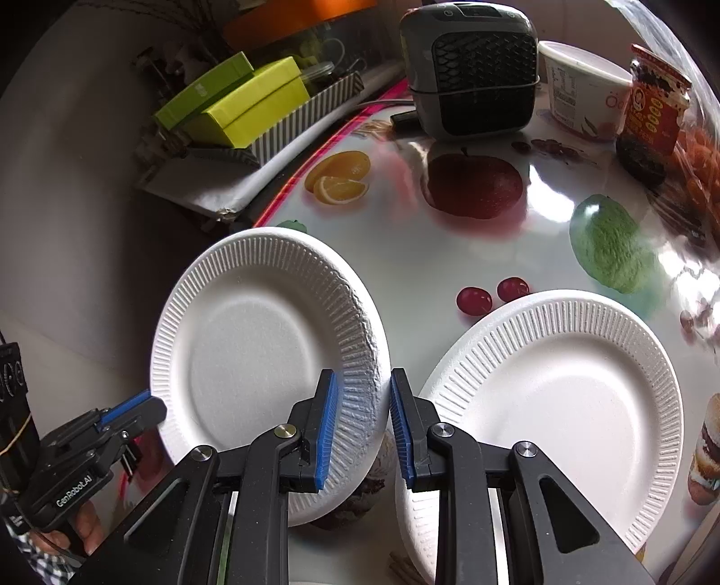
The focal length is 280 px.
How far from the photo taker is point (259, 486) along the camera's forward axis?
0.176 ft

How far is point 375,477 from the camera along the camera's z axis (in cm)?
12.6

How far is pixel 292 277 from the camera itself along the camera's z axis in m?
0.15

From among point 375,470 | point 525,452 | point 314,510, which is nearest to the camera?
point 525,452

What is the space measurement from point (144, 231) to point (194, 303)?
872 mm

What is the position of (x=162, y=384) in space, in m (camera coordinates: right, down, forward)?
(-0.143, 0.056, 0.158)

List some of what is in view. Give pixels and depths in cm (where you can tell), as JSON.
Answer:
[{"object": "white tub", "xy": [581, 90]}, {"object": "red-labelled sauce jar", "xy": [653, 117]}, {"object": "grey fan heater", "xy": [473, 68]}, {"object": "fruit-print tablecloth", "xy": [450, 252], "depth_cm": 16.8}, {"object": "white ribbed paper plate", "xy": [270, 351], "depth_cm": 14.9}]

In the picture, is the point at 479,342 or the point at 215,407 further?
the point at 215,407

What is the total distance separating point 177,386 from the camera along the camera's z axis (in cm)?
16.0

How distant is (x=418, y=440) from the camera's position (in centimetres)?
7.4

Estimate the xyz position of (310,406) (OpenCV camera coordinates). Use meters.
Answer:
(-0.018, 0.037, 0.096)

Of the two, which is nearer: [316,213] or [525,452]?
[525,452]

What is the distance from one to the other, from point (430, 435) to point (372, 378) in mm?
45

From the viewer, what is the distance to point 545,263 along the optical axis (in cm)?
14.3

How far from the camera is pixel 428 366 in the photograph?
0.14 metres

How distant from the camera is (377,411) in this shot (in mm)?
111

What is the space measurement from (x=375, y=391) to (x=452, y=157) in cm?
20.2

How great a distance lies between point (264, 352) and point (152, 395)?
10.5 centimetres
